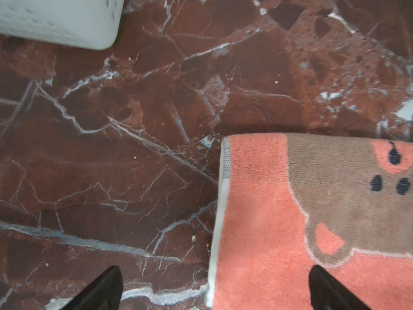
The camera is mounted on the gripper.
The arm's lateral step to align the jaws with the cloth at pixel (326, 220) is 0.09 m right.
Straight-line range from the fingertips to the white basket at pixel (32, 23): 0.19 m.
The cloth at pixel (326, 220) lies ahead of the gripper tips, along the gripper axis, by 0.06 m.
